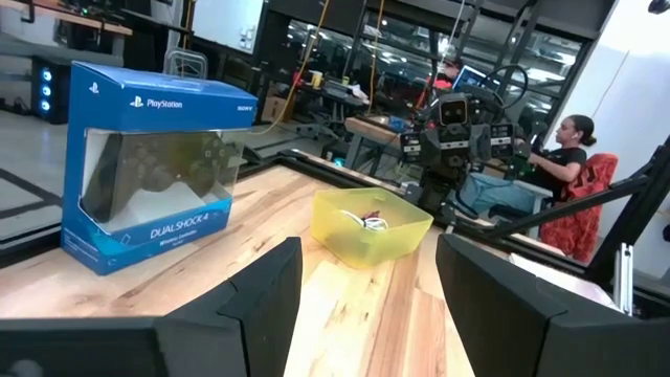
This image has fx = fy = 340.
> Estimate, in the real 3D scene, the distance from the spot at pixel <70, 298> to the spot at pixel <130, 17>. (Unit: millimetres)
4051
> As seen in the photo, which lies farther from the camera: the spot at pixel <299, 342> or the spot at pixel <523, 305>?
spot at pixel <299, 342>
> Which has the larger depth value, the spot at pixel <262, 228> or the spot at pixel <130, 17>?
spot at pixel <130, 17>
